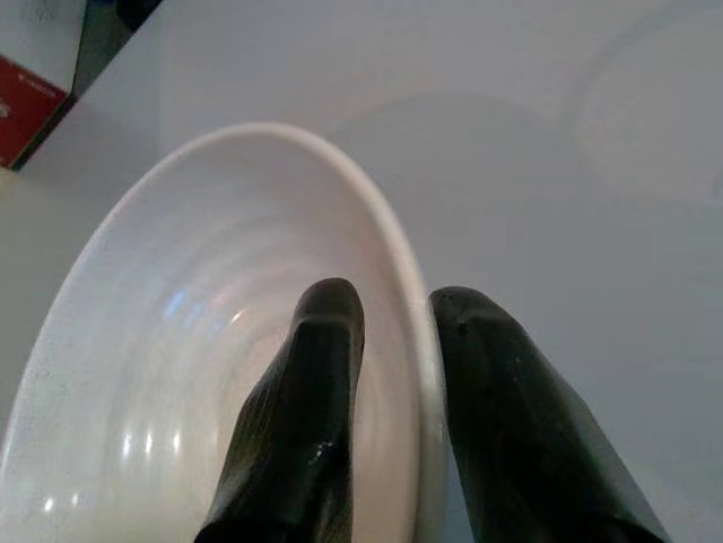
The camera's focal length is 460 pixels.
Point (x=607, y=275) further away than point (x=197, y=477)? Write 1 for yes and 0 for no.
0
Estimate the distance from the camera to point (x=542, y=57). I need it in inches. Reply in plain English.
It's 5.8 inches away.
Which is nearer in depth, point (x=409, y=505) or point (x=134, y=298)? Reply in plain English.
Point (x=409, y=505), I think.
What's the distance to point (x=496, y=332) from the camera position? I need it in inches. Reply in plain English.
2.8 inches, roughly.
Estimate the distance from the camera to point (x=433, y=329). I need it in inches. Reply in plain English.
About 3.1 inches from the camera.
